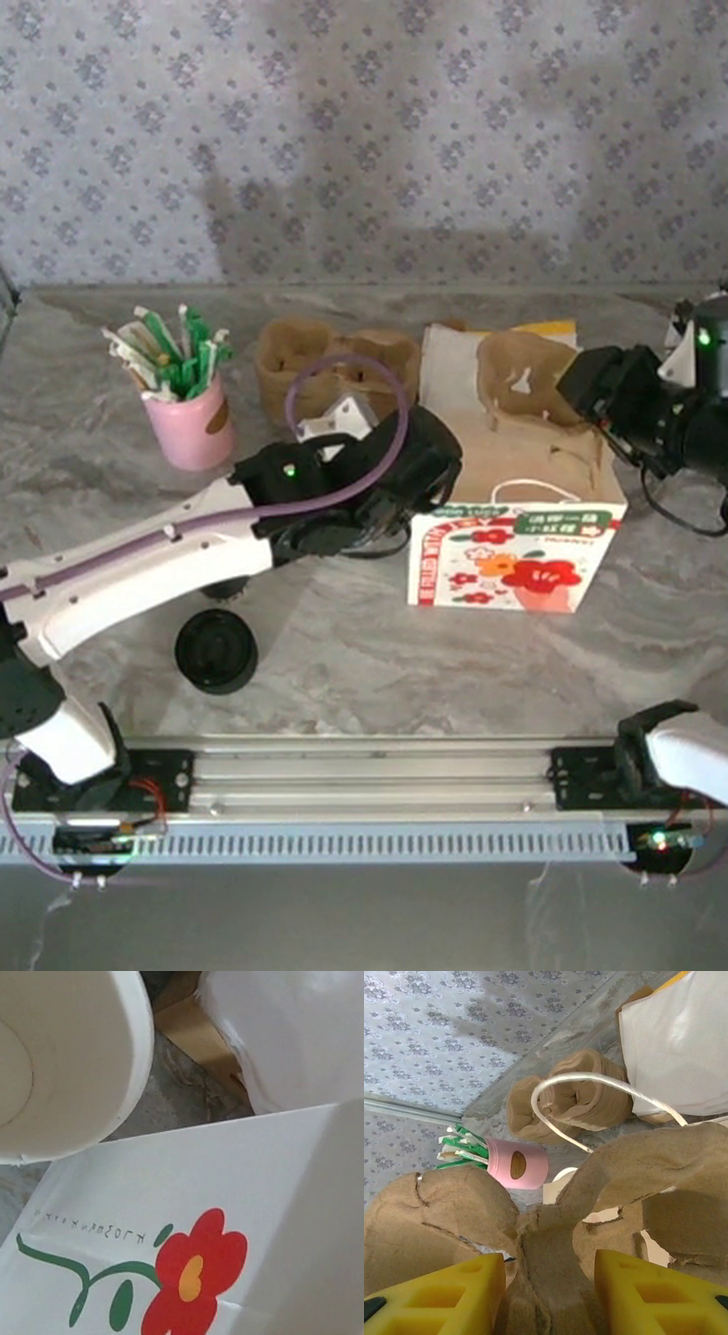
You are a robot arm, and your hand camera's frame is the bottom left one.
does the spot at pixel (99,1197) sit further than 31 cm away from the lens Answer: no
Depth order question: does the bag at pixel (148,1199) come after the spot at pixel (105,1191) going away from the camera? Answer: no
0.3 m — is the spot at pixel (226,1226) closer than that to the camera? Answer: yes
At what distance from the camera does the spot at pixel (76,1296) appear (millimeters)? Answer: 178 mm
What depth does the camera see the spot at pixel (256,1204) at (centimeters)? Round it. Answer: 12 cm
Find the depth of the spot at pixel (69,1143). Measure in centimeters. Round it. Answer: 16 cm
